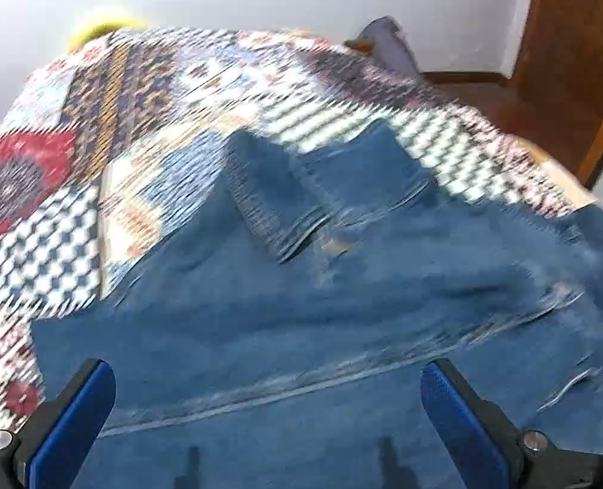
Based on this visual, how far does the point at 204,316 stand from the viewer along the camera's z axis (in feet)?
0.824

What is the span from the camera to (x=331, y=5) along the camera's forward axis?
135.4cm

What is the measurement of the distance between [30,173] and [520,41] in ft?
8.019

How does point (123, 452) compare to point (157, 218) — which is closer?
point (123, 452)

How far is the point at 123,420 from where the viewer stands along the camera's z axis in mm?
208

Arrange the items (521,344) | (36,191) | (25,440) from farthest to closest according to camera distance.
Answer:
1. (36,191)
2. (521,344)
3. (25,440)

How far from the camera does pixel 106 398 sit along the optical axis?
90 mm

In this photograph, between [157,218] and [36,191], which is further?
[36,191]

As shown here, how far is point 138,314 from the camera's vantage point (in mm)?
252

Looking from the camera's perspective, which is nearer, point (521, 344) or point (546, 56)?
point (521, 344)

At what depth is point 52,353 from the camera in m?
0.226

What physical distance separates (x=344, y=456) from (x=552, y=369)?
0.174 meters

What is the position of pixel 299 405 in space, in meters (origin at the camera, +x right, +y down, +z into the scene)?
(0.000, 0.100, 0.215)

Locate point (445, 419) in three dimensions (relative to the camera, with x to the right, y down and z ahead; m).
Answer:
(0.042, 0.049, 0.091)

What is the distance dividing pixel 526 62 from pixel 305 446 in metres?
2.390

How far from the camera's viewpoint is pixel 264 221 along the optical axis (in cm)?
27.1

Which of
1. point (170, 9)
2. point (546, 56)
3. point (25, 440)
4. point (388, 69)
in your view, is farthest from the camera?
point (546, 56)

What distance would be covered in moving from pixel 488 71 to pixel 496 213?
2.181m

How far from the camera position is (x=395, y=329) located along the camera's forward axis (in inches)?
9.86

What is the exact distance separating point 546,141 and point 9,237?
2.170 m

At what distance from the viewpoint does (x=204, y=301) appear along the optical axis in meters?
0.257

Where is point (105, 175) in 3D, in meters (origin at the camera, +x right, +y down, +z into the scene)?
(-0.208, -0.076, 0.351)

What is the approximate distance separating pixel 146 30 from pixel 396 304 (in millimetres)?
686
